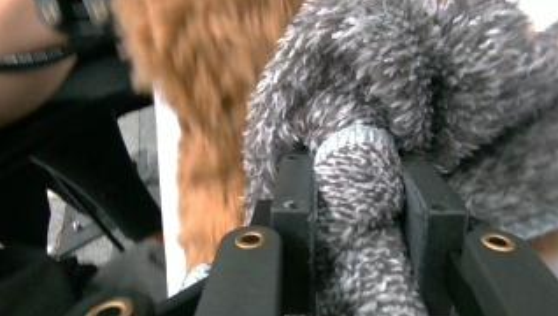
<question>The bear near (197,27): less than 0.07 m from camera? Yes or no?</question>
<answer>No</answer>
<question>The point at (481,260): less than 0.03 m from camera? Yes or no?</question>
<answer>No</answer>
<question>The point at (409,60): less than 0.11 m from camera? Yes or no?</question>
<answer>Yes</answer>
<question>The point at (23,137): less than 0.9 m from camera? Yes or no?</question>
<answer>Yes</answer>
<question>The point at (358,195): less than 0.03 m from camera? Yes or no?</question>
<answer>No</answer>
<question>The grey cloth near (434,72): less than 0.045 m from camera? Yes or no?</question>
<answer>No</answer>
